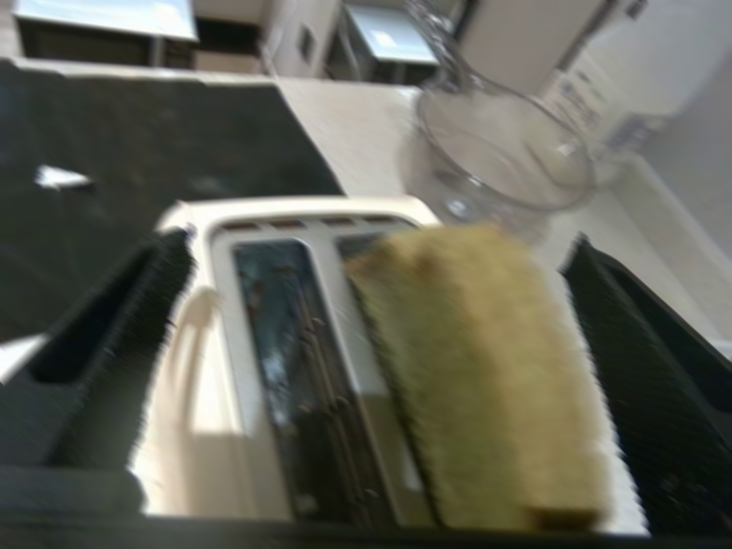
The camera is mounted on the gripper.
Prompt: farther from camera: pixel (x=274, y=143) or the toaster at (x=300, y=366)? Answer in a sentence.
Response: I'd go with pixel (x=274, y=143).

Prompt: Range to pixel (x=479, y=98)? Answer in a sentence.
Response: The camera is 0.467 metres from pixel (x=479, y=98).

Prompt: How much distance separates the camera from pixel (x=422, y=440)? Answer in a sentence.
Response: The depth is 0.151 metres.

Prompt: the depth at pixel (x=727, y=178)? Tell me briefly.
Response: 0.507 metres from the camera.

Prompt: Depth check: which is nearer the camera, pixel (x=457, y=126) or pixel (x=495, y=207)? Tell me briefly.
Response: Closer: pixel (x=495, y=207)

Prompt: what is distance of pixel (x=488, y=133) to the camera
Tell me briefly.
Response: 0.494 metres, roughly.

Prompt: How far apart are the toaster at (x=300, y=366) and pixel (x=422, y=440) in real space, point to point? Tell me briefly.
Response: Estimated: 0.069 metres.

